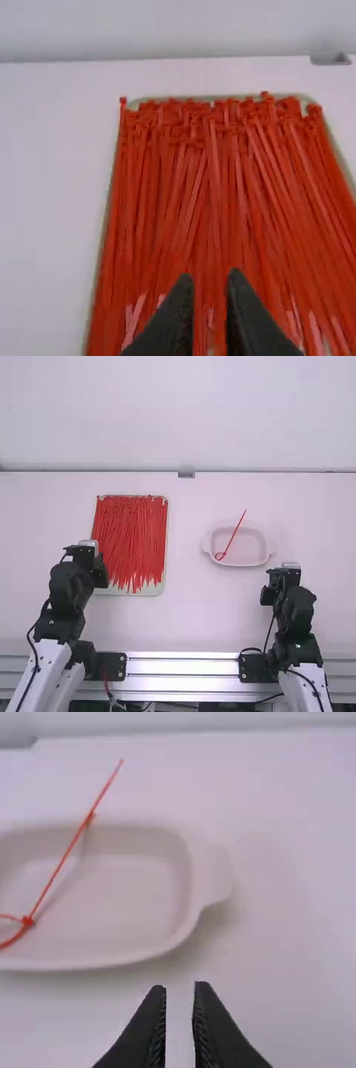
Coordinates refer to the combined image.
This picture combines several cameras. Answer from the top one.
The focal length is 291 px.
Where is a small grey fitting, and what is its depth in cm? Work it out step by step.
Pixel: (331, 58)
Opposite edges: (310, 58), (349, 58)
Size in the image = 349 − 310 = 39 px
Physical size ≈ 6.7 cm
Distance = focal length × physical size ÷ size in the image = 291 × 6.7 ÷ 39 = 50.0 cm
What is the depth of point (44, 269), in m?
0.25
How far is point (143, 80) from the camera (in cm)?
43.2
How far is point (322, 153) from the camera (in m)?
0.34
